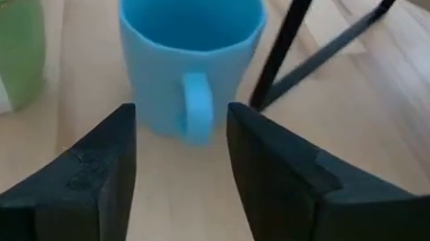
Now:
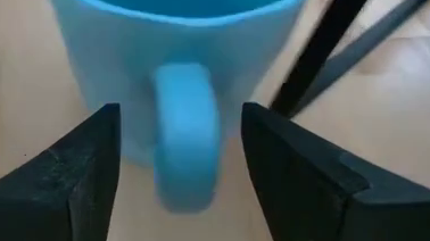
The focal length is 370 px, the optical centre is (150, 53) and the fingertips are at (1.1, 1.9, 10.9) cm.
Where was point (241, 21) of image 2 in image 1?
[223, 52]
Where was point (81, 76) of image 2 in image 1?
[137, 87]
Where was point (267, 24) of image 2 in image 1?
[237, 54]
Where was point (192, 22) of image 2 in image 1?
[198, 53]
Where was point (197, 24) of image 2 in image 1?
[200, 54]
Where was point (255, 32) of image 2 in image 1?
[230, 57]
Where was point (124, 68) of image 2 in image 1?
[161, 82]
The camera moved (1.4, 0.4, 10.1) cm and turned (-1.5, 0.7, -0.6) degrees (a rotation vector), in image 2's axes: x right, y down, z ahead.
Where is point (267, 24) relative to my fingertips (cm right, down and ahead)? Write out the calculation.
In image 1: (237, 54)
Lens distortion: small
Corrected for the turn = (237, 54) rotated by (1.5, -0.7, 0.6) degrees = (232, 45)
Parallax in x = 232 - 267 = -35 px
Pixels from centre = 232 - 150 = 82 px
Depth = (focal length * move right - pixels from centre * move ahead) / parallax = (370 * 1.4 - 82 * 10.1) / (-35) = (518 - 828.2) / (-35) = -310.2 / (-35) = 8.9 cm
Right of the camera = (x - centre x) * depth / focal length = (267 - 150) * 8.9 / 370 = 2.8 cm
Down from the camera = (y - centre y) * depth / focal length = (24 - 53) * 8.9 / 370 = -0.7 cm
From the fingertips = (right, down, depth) - fingertips = (2.8, -0.7, 8.9) - (1.1, 1.9, 10.9) = (1.7, -2.6, -2.0) cm
Between the fingers? no
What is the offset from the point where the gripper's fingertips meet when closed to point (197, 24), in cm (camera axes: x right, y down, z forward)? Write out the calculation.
In image 1: (200, 54)
Lens distortion: small, but the point shifts too little to triangulate reliably
Estimated depth ~ 9.0 cm
Right of the camera = (x - centre x) * depth / focal length = (197 - 150) * 9.0 / 370 = 1.1 cm
Down from the camera = (y - centre y) * depth / focal length = (24 - 53) * 9.0 / 370 = -0.7 cm
From the fingertips = (right, down, depth) - fingertips = (1.1, -0.7, 9.0) - (1.1, 1.9, 10.9) = (0.0, -2.6, -1.9) cm
Between the fingers? no
